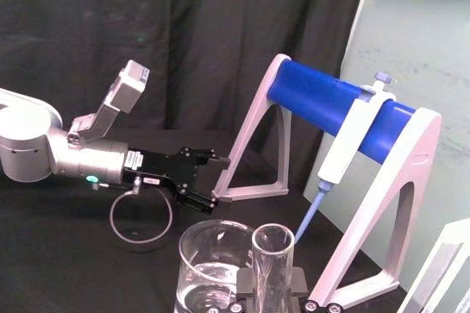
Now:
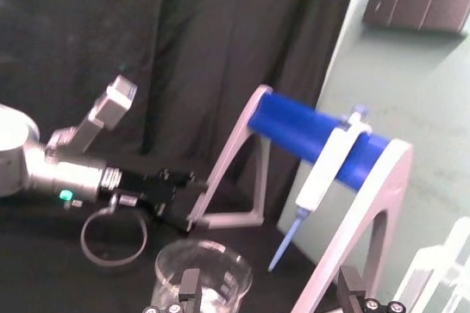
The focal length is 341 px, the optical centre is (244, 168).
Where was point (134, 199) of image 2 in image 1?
[156, 180]
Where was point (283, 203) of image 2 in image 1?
[308, 171]
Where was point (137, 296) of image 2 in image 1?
[166, 272]
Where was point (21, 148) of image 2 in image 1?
[45, 136]
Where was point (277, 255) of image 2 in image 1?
[301, 228]
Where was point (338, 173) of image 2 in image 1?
[361, 146]
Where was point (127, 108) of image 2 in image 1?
[141, 91]
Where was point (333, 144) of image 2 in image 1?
[354, 117]
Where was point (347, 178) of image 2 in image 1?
[371, 150]
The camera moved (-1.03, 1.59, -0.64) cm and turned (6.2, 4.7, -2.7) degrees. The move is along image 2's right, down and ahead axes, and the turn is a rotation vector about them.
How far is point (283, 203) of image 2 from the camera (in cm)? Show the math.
In image 1: (308, 171)
Lens distortion: small
With the camera's turn undone = (308, 171) rotated by (-6.2, -4.7, 2.7) degrees = (279, 210)
Parallax in y = 210 - 203 = 7 px, too small to triangulate
Depth ≈ 113.1 cm
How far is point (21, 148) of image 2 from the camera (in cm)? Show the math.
In image 1: (45, 136)
Lens distortion: small
With the camera's turn undone = (45, 136) rotated by (-6.2, -4.7, 2.7) degrees = (8, 162)
Parallax in y = 162 - 148 = 14 px
Pixels from centre = 162 - 168 = -6 px
Depth = (focal length · move down - pixels from centre · move ahead) / parallax = (341 · 1.59 - (-6) · (-0.64)) / 14 = (542.19 - 3.84) / 14 = 538.35 / 14 = 38.5 cm
